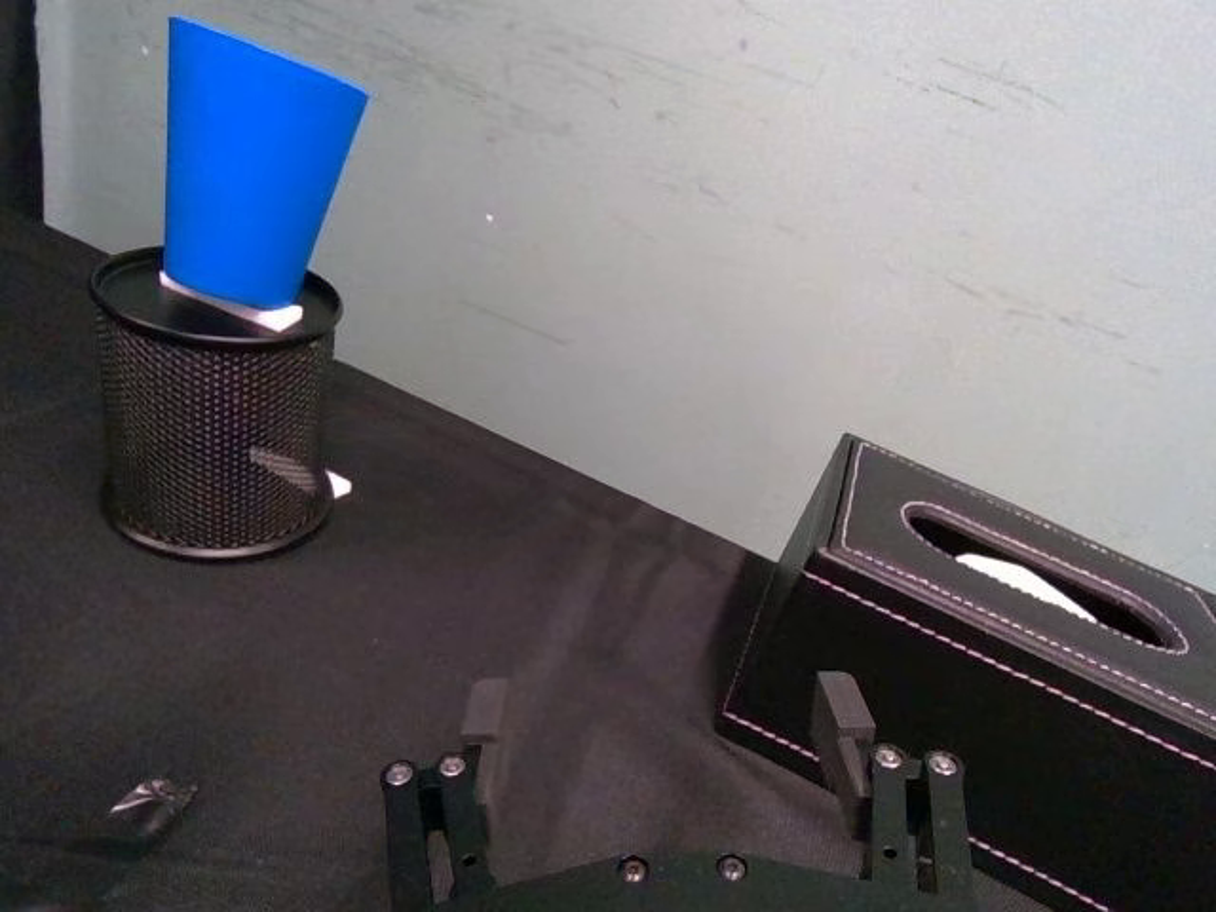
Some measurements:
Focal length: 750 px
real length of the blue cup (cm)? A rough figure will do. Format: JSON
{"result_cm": 8}
